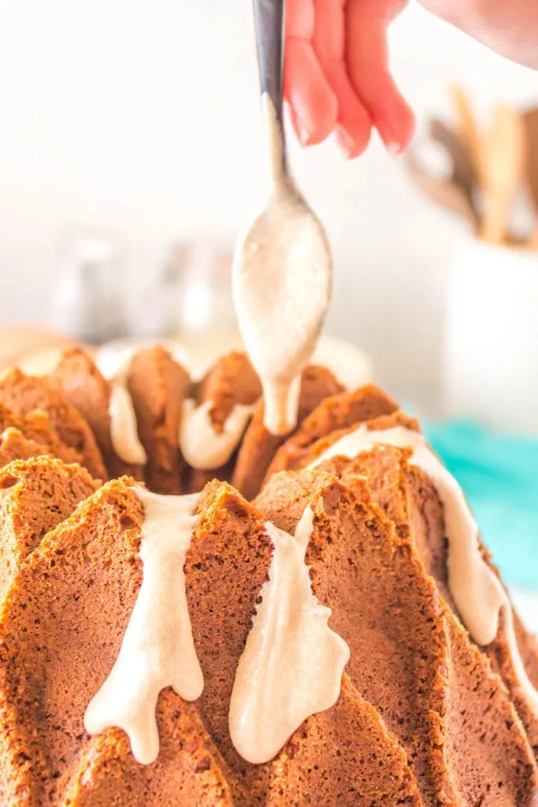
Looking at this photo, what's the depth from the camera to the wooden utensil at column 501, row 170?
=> 1171 mm
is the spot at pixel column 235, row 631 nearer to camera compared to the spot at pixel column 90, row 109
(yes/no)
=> yes
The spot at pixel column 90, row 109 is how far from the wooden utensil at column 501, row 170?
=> 383 mm
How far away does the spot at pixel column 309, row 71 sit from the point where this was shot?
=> 697 mm
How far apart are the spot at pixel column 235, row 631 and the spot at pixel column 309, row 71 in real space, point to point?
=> 256 mm
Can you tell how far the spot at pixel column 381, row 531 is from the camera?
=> 639 mm
